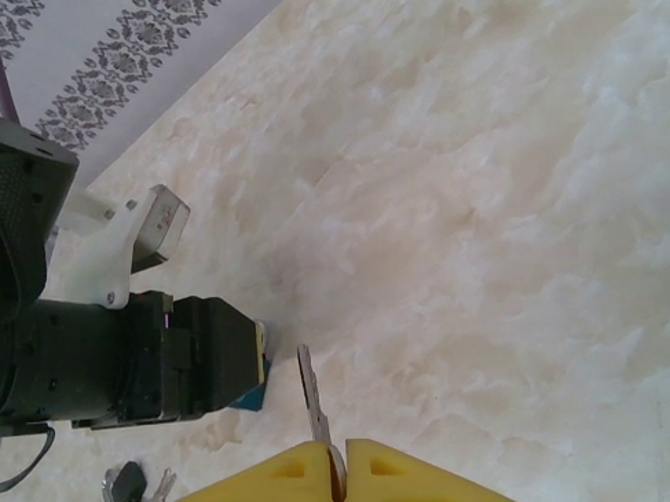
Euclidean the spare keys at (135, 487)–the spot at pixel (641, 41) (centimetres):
44.1
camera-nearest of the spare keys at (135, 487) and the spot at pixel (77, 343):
spot at pixel (77, 343)
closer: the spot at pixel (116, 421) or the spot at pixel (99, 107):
spot at pixel (116, 421)
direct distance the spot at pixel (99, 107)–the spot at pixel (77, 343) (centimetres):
57.3
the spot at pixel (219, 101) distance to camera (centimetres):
58.4
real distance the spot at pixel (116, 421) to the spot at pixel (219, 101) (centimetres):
40.3
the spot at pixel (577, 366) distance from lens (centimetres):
22.0
